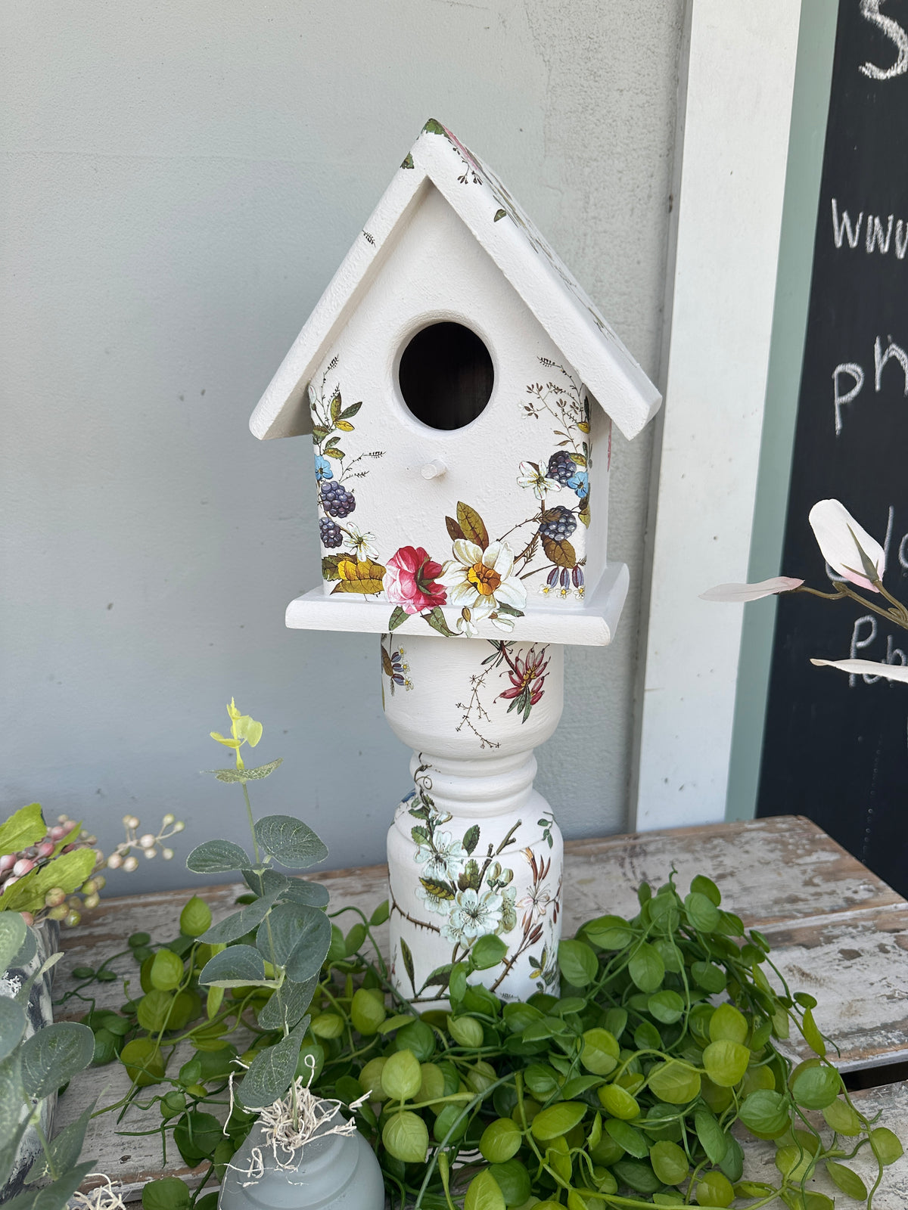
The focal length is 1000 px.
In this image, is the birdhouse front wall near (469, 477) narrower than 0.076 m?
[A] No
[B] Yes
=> [A] No
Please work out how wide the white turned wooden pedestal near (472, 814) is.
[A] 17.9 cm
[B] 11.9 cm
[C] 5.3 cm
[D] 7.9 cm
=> [D] 7.9 cm
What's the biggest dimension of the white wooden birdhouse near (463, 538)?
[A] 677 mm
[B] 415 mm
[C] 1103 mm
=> [B] 415 mm
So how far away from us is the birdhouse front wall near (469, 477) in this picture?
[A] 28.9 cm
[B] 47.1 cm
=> [B] 47.1 cm
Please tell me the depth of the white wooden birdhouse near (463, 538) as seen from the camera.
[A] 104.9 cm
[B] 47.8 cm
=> [B] 47.8 cm
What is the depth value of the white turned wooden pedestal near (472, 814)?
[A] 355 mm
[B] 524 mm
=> [B] 524 mm
